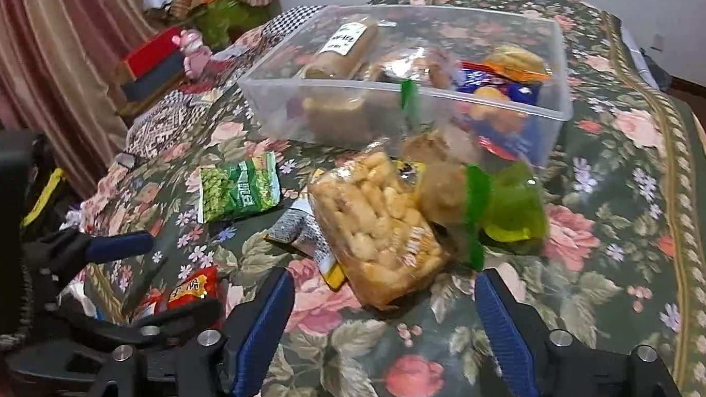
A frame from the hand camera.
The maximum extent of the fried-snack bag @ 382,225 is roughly 7.6cm.
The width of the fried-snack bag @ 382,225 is 5.1cm.
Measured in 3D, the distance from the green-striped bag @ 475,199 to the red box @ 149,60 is 125.6cm.
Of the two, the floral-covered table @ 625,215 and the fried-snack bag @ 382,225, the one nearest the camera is the fried-snack bag.
